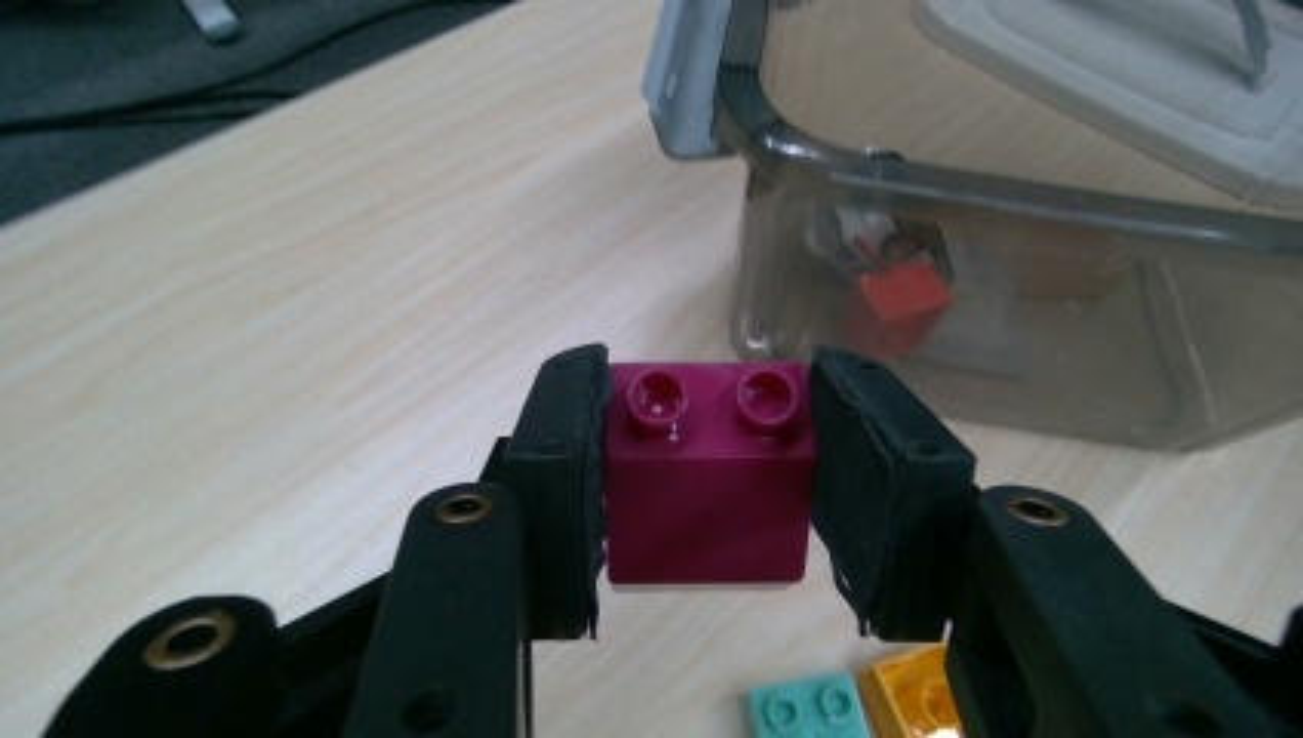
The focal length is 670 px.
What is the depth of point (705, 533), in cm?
10.4
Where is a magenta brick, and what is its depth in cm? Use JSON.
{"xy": [708, 422], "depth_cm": 10.4}
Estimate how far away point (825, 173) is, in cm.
14.9
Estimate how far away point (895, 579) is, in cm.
7.8
